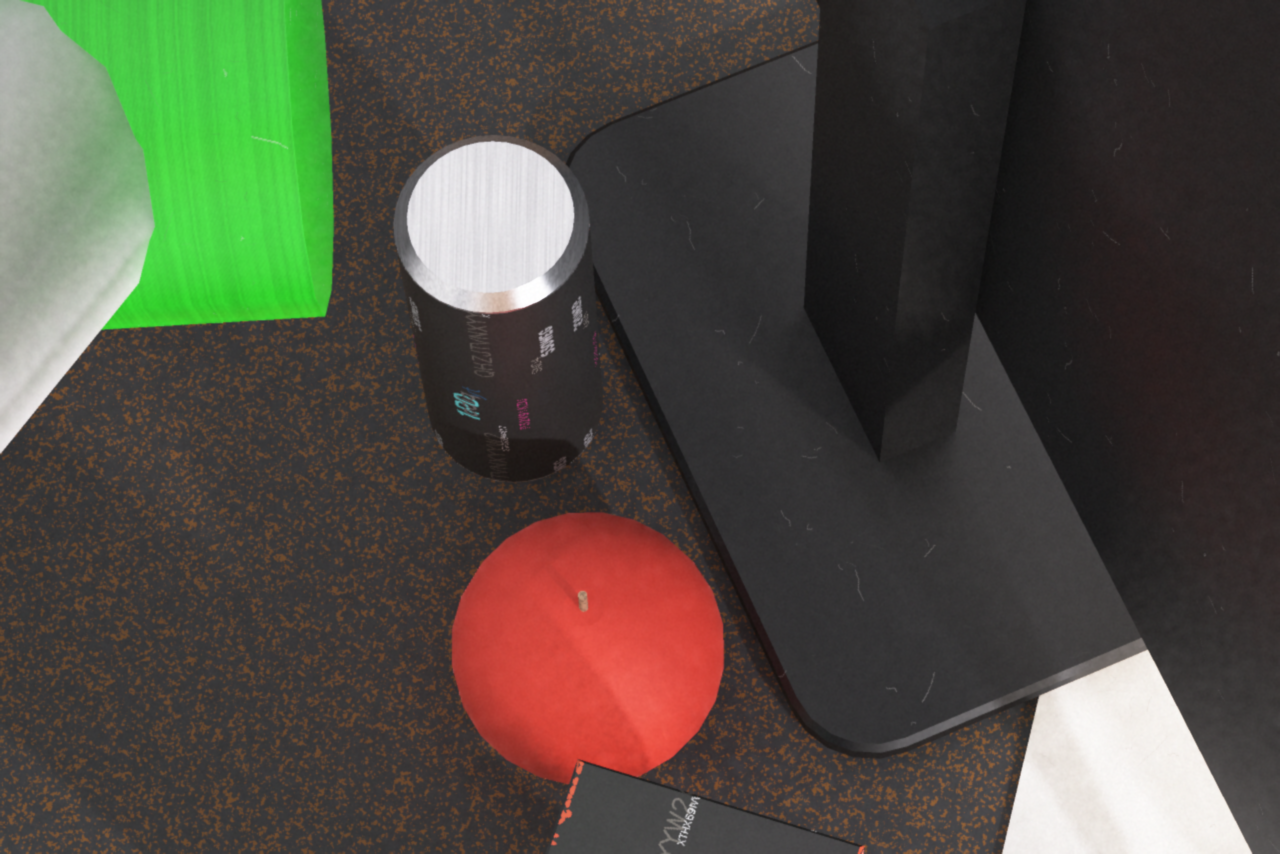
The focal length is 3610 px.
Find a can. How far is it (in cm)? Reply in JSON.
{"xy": [502, 305], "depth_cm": 96.6}
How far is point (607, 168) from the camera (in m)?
1.113
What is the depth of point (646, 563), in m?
1.007
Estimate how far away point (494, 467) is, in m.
1.073
